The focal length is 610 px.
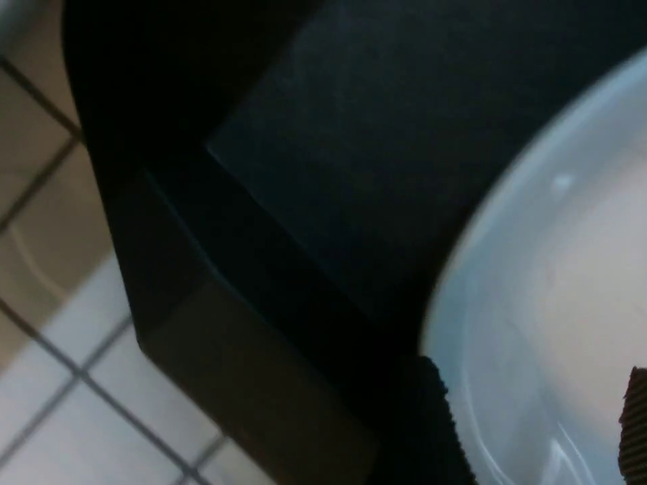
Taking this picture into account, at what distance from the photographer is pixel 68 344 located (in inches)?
6.25

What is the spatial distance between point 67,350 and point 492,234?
11.2 centimetres

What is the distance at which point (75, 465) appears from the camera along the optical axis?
164 millimetres

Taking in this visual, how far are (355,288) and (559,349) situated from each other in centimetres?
5.4

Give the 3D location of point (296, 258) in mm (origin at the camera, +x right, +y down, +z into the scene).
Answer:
(-7, 4, 153)

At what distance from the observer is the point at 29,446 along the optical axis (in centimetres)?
16.3

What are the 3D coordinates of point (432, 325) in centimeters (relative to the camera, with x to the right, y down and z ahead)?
(2.6, 2.0, 14.5)

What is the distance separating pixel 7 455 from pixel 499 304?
13.6cm

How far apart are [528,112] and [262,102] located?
65 millimetres

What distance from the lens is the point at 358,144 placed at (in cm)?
15.2

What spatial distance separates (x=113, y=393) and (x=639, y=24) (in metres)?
0.162

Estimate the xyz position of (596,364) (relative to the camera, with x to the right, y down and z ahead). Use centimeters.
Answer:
(7.0, 3.2, 15.8)

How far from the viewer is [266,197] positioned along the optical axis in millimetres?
154

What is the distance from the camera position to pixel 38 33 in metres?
0.148

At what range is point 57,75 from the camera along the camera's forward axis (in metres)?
0.149

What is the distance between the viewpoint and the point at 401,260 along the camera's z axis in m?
0.157

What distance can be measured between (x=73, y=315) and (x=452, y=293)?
97mm

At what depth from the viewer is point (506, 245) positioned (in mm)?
147
